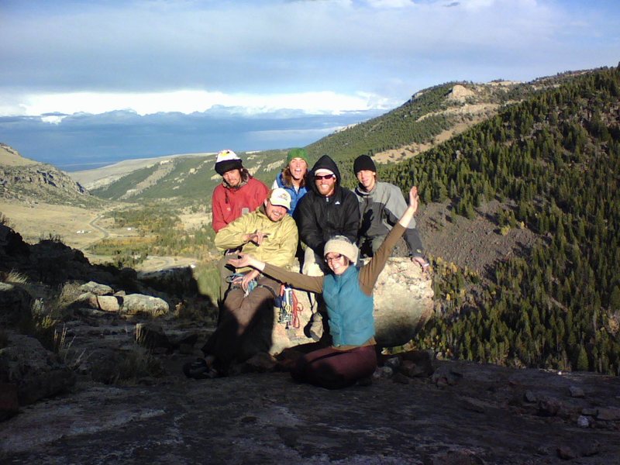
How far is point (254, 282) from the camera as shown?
22.9 feet

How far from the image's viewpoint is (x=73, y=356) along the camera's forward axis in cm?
668

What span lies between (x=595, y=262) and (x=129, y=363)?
20625mm

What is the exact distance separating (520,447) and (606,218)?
24.0 m

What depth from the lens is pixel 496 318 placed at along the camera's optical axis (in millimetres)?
19203

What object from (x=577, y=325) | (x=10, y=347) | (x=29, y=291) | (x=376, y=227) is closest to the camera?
(x=10, y=347)

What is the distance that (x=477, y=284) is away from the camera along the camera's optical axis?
23484 millimetres

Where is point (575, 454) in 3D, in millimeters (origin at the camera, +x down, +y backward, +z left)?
(1666, -3965, -1991)

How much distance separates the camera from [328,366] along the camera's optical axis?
223 inches

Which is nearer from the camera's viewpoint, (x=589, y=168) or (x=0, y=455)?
(x=0, y=455)

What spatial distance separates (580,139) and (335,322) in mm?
30061

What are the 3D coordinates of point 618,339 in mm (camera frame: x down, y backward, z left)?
(3443, -16953, -9882)

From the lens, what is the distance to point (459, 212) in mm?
29625

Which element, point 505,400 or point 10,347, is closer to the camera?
point 10,347

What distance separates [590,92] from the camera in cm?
3575

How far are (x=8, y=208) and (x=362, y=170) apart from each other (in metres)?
60.1

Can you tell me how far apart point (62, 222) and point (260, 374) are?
57990mm

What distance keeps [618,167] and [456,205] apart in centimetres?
844

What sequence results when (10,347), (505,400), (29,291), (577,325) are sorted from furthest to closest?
1. (577,325)
2. (29,291)
3. (505,400)
4. (10,347)

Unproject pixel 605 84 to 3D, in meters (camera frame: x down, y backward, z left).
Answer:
(-10.00, -35.81, -20.03)

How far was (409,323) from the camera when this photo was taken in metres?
7.86

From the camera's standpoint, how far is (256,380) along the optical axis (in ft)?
19.9
